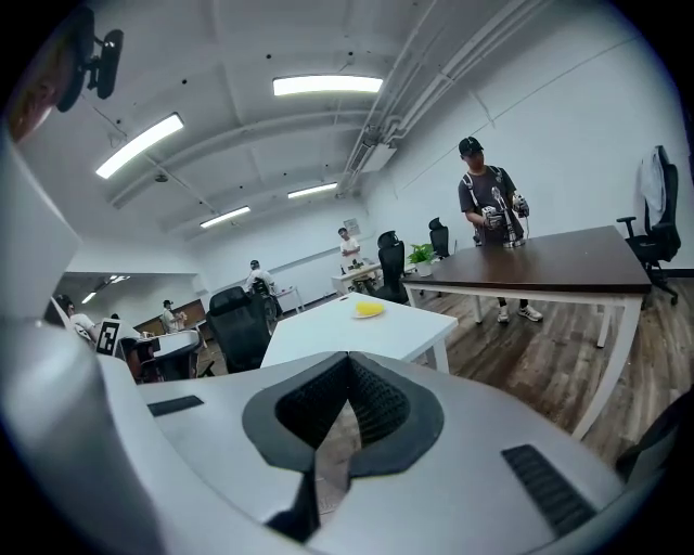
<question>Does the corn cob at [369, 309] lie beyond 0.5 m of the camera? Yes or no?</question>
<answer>Yes.</answer>
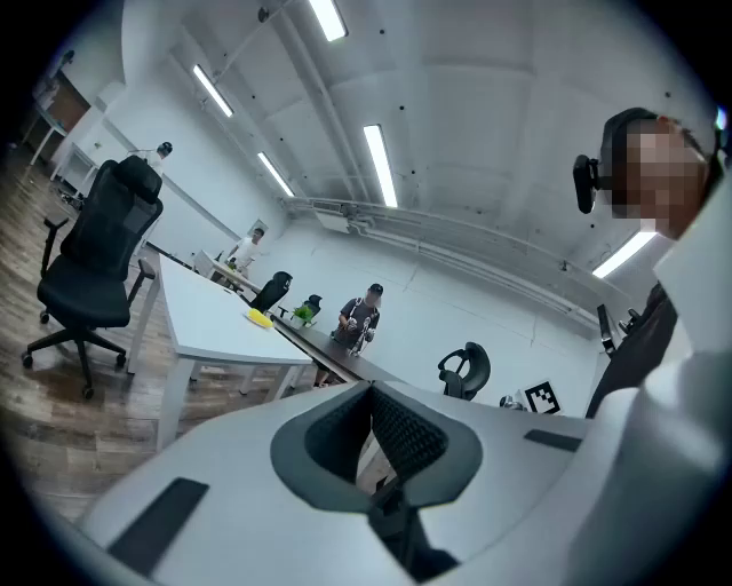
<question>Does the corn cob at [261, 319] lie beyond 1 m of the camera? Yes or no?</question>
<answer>No.</answer>
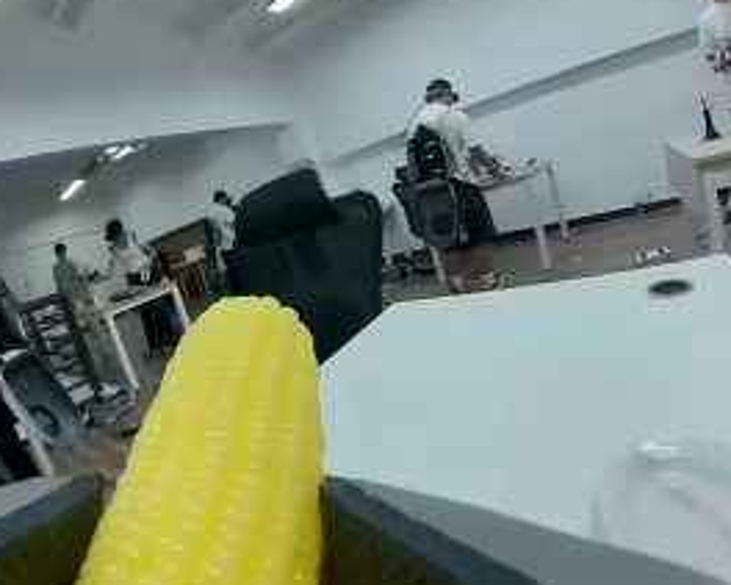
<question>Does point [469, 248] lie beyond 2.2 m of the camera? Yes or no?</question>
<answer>Yes.</answer>
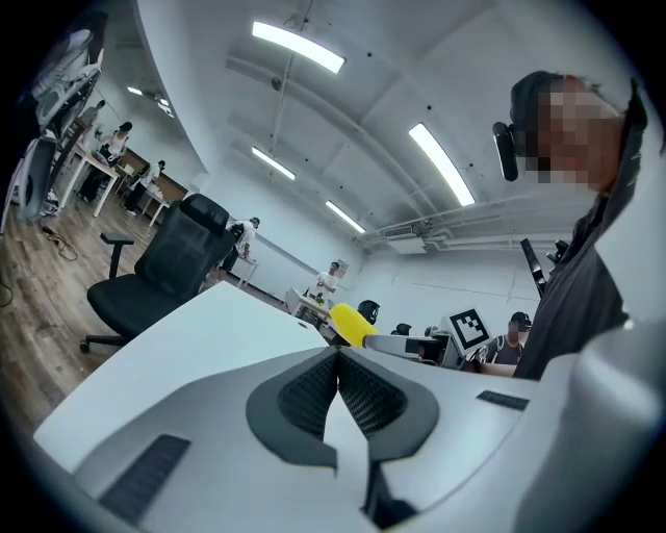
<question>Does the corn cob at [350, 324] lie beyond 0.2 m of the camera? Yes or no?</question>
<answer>Yes.</answer>
